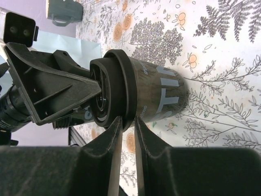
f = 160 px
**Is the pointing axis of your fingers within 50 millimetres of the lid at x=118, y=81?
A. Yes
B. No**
A. Yes

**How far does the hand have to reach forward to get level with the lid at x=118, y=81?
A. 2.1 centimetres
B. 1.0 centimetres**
A. 2.1 centimetres

